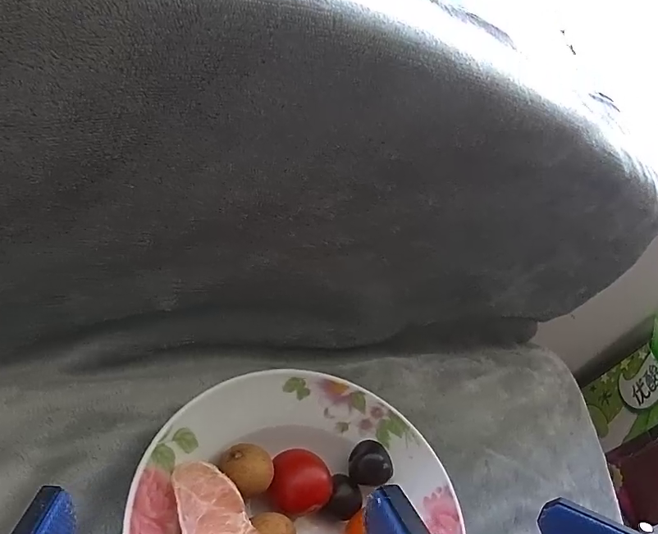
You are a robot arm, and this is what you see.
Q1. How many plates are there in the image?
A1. One plate.

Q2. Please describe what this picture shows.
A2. The picture shows assorted fruit on a decorated dish resting on a grey fabric-covered seat, with blue gripper parts along the lower edge and a green package at the right.

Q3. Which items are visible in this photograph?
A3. A plate, several pieces of fruit, grey fabric, blue gripper tips and a green carton are visible.

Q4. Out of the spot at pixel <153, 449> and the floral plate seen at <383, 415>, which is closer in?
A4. The spot at pixel <153, 449>

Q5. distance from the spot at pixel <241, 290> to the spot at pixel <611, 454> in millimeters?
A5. 714 millimeters

